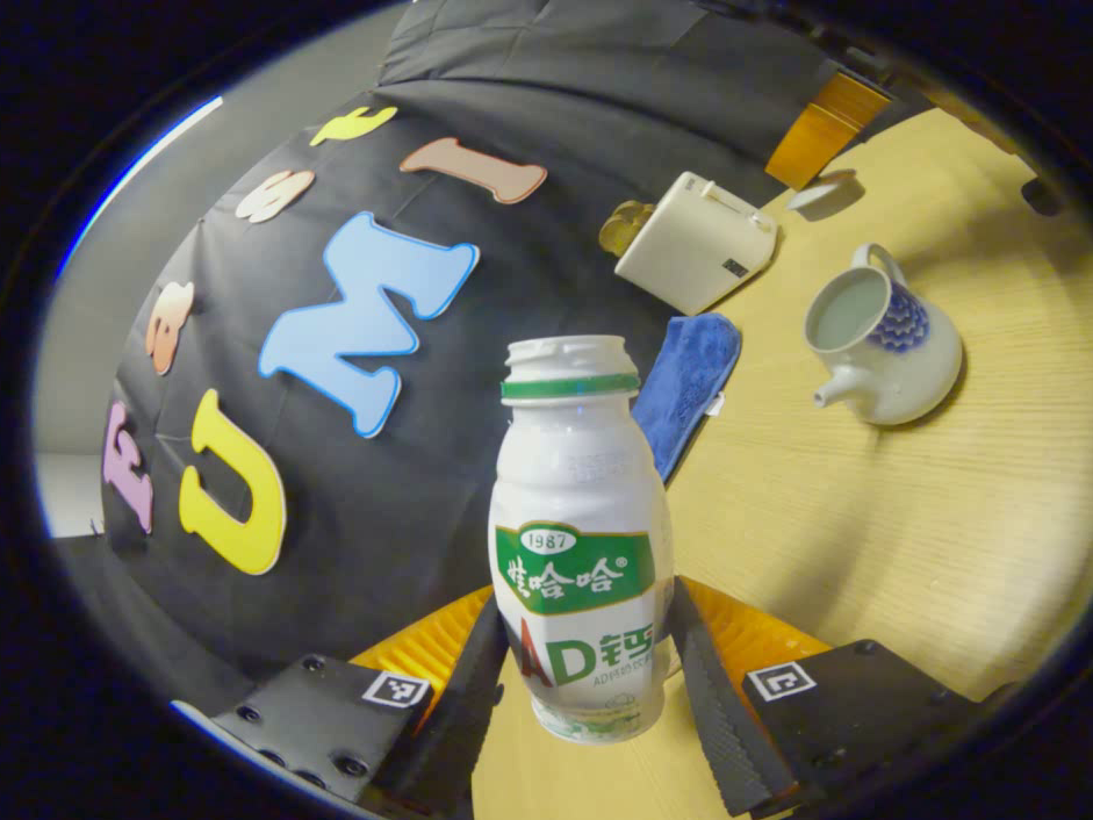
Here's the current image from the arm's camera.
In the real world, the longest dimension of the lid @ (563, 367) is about 0.032m.
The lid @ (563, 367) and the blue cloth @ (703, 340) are 0.387m apart.
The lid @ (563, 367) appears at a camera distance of 0.092m.
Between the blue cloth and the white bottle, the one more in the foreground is the white bottle.
